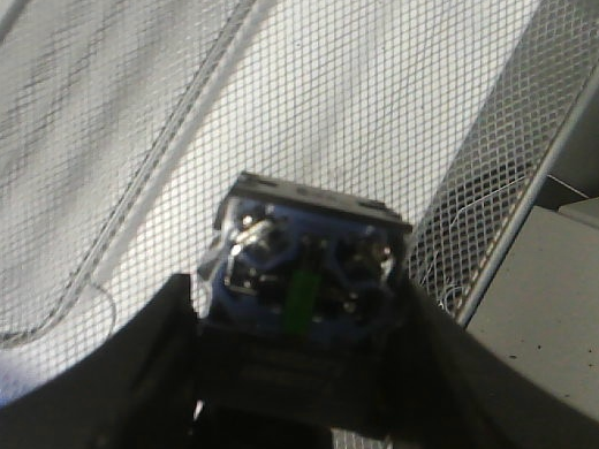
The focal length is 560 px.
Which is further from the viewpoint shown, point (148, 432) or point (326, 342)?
point (326, 342)

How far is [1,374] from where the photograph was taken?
0.966 ft

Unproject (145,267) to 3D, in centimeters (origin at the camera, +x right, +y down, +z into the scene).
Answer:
(-8.1, 2.3, 30.1)

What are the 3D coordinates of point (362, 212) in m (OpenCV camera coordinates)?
(0.012, -0.002, 0.106)

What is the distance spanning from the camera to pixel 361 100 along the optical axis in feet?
0.990

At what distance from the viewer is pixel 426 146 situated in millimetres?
304

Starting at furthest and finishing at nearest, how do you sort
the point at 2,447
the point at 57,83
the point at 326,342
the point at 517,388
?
1. the point at 57,83
2. the point at 326,342
3. the point at 517,388
4. the point at 2,447

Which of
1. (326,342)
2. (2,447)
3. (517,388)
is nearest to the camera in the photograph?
(2,447)

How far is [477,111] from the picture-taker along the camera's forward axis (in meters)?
0.306

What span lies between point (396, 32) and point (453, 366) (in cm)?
25.0

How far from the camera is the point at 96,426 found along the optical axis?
6.7 centimetres

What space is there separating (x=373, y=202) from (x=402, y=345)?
31 mm

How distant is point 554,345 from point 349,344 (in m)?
0.731

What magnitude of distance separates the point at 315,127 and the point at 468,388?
0.234m

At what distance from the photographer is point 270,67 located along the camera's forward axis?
30.0 centimetres

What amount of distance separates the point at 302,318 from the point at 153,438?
3.3 centimetres

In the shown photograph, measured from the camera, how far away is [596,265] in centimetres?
77.0

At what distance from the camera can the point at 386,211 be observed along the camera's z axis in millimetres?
113

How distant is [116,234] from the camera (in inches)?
11.79

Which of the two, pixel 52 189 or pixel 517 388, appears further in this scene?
pixel 52 189

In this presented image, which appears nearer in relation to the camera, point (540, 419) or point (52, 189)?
point (540, 419)

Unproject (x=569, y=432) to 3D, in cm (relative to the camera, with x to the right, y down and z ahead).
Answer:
(3.3, 2.5, 7.1)

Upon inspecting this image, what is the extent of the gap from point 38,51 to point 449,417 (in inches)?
11.23
